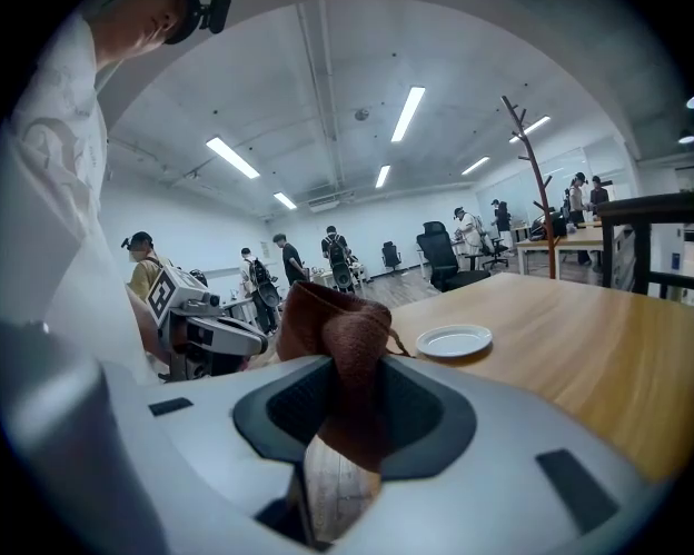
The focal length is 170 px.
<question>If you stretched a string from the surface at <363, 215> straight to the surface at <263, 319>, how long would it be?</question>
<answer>~4.44 metres.</answer>
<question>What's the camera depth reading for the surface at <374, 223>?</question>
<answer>~5.52 metres.</answer>
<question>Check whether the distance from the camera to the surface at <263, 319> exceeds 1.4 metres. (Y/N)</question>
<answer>Y.</answer>
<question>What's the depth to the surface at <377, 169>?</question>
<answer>~4.53 metres.</answer>
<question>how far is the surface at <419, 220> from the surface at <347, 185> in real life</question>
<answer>~2.76 metres.</answer>
